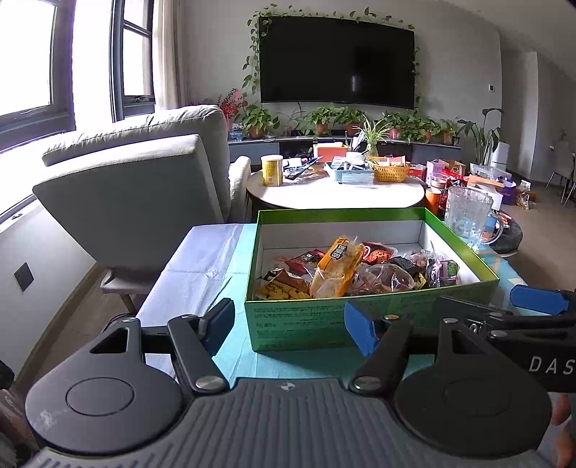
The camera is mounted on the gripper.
Work out how far the green box near (318, 324) is from the camera's viewpoint.
I'd say 9.4in.
What distance separates the round white table near (334, 194) from the camera?
About 37.2in.
whats closer to the camera the grey armchair near (144, 187) or the yellow can near (271, 170)
The grey armchair is nearer.
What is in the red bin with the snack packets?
The bin is green, not red.
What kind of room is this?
It looks like a living room with an armchair, a television and many plants.
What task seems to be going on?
The gripper seems to be picking or sorting packets in a bin.
